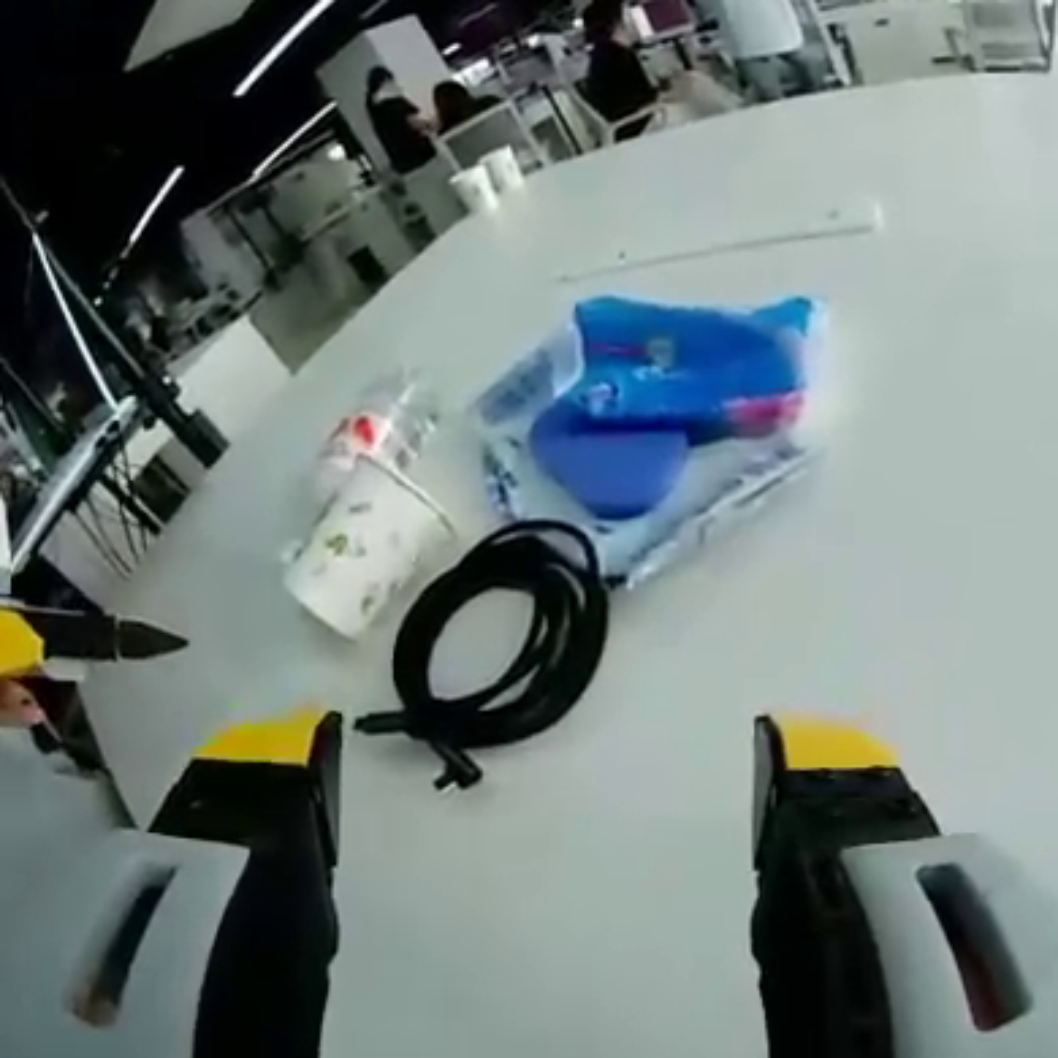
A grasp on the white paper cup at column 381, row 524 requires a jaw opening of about 5.7 cm.
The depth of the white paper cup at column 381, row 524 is 27.7 cm.
